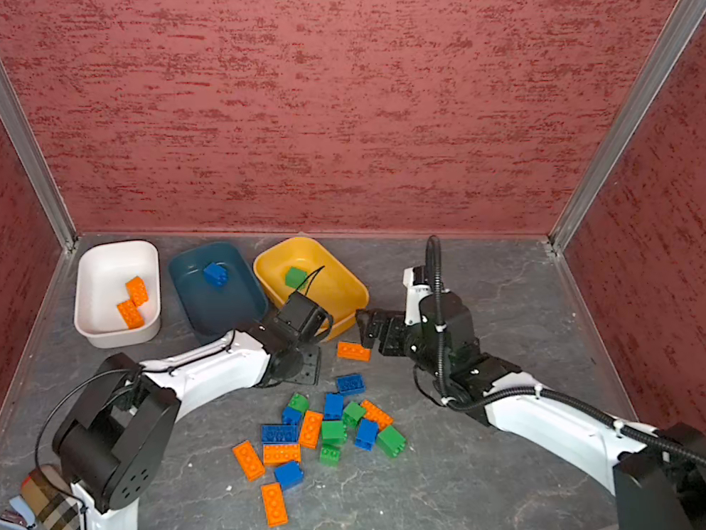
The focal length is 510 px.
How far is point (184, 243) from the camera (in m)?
1.226
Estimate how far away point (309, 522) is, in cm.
83.5
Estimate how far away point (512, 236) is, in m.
1.254
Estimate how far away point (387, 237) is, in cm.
125.5
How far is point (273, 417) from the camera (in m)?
0.948
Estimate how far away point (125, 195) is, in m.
1.185
